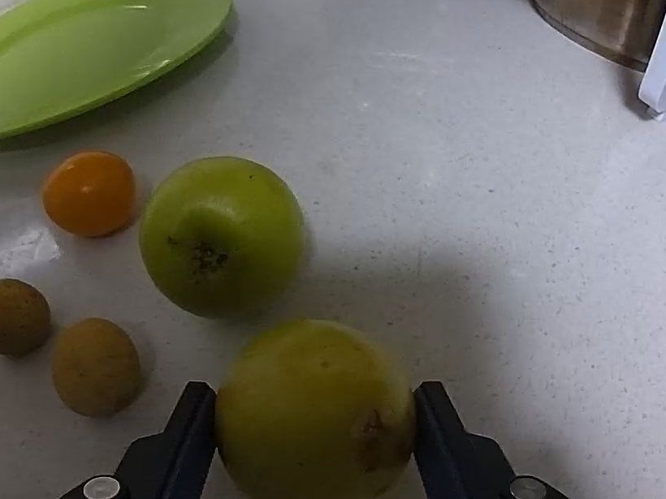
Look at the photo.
### Would the horizontal pixel coordinate of the centre be smaller than that of the green apple?
no

### Does hugging the right side of the frame give less or more clearance from the green apple than hugging the left side?
more

